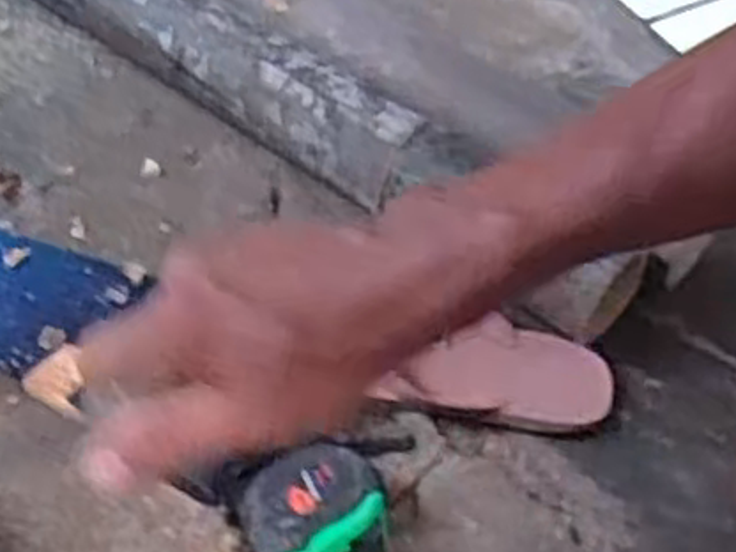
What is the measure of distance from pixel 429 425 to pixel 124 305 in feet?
0.652

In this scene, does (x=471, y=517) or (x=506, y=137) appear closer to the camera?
(x=471, y=517)

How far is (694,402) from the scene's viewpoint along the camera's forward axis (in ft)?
2.360

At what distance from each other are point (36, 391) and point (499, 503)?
0.274 m

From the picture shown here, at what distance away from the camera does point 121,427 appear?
0.401m

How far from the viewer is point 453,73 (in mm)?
810

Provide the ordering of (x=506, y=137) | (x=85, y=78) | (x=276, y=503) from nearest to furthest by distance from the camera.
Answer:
(x=276, y=503) → (x=506, y=137) → (x=85, y=78)

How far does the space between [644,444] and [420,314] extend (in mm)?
347

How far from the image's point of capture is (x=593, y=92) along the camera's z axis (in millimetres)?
887

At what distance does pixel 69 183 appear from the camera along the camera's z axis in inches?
31.28

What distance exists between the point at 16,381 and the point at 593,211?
0.414 m

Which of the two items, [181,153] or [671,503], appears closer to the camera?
[671,503]

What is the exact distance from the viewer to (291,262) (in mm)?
410

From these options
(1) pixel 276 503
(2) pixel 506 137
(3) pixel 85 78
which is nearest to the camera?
(1) pixel 276 503

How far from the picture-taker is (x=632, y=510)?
0.670 metres

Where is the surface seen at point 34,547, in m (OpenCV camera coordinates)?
(-0.180, 0.147, 0.619)

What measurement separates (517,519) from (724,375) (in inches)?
6.61

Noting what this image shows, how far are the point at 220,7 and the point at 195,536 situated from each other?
379mm

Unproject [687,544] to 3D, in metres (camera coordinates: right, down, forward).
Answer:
(0.175, 0.147, 0.659)

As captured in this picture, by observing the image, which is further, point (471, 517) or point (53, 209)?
point (53, 209)

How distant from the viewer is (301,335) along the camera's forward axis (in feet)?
1.293

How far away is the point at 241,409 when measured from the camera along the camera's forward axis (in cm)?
40.0

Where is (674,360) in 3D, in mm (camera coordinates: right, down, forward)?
(187, 51, 731)
